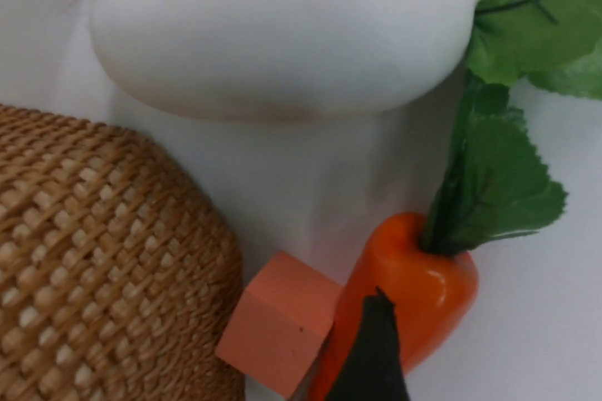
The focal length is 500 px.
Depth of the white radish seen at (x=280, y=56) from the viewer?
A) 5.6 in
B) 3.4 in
A
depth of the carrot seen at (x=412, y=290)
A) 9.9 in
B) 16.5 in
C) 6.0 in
C
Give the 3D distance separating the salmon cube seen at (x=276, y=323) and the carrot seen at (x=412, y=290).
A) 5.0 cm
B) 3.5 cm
A
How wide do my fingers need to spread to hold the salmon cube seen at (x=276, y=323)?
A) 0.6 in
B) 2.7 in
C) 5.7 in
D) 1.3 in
D
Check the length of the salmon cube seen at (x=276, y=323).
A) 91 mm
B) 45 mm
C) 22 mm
B
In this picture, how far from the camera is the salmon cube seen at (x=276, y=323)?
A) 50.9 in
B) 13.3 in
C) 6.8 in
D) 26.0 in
C
